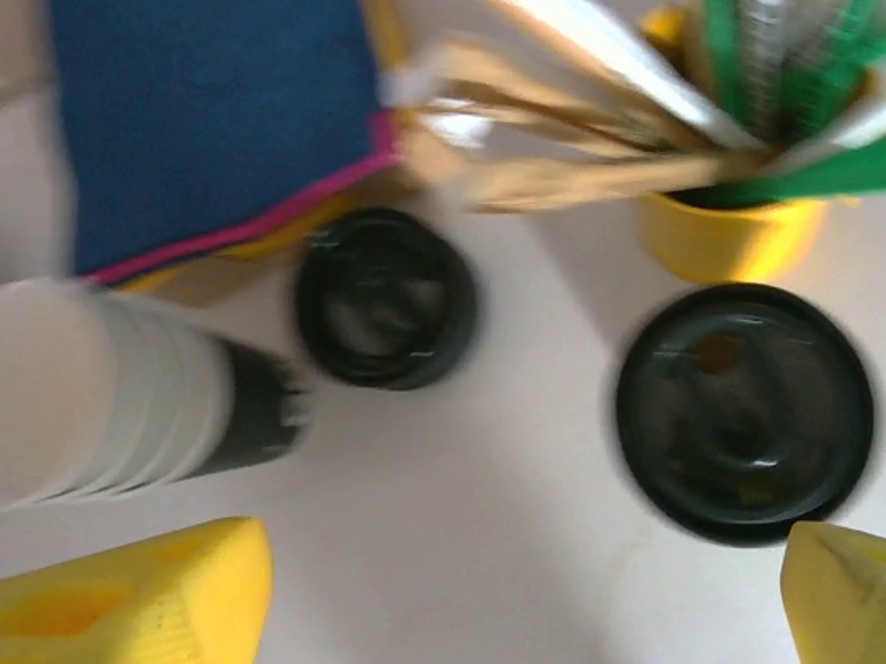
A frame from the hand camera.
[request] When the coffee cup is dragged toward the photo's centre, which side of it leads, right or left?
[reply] left
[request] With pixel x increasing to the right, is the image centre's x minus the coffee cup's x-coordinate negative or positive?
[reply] negative
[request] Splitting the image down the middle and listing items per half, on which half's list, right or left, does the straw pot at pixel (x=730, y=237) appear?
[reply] right
